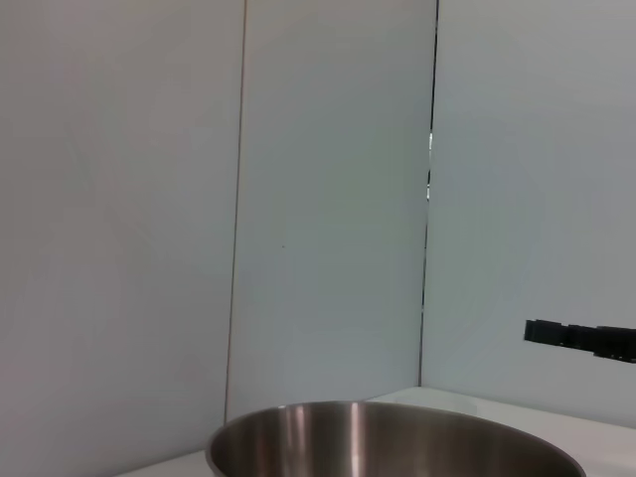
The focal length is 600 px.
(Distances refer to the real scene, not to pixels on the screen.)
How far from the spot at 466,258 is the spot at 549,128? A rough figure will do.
about 24 cm
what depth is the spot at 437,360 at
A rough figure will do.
about 102 cm
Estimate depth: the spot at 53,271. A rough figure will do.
about 51 cm
